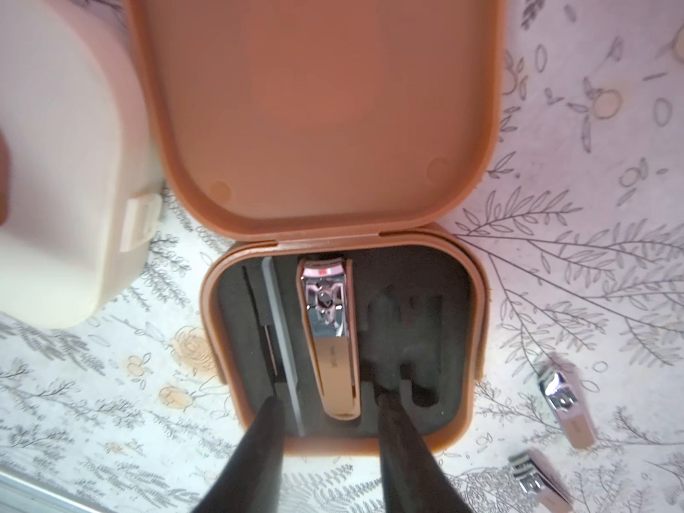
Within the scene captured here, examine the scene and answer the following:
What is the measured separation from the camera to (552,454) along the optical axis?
0.165m

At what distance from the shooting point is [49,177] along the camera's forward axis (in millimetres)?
85

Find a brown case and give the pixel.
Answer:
(340, 444)

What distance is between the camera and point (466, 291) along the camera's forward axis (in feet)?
0.364

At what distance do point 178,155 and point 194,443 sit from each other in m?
0.167

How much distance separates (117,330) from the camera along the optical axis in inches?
5.67

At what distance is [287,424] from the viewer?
0.441 ft

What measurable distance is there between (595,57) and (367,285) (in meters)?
0.099

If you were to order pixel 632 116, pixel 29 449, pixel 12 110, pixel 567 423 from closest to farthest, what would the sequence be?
1. pixel 12 110
2. pixel 632 116
3. pixel 567 423
4. pixel 29 449

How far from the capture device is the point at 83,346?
14.9 cm

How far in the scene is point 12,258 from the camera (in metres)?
0.097

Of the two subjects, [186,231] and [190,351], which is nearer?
[186,231]

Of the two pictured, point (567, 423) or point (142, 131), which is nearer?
point (142, 131)

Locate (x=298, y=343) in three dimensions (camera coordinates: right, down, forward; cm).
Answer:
(-1.8, 3.3, 11.9)

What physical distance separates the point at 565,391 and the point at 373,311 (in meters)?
0.095

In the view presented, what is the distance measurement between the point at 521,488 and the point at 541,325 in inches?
4.41

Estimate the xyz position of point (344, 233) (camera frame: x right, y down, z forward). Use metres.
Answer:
(0.001, -0.007, 0.098)

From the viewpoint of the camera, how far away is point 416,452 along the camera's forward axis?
0.071 metres

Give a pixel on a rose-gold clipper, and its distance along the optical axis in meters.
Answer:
(329, 337), 0.112 meters
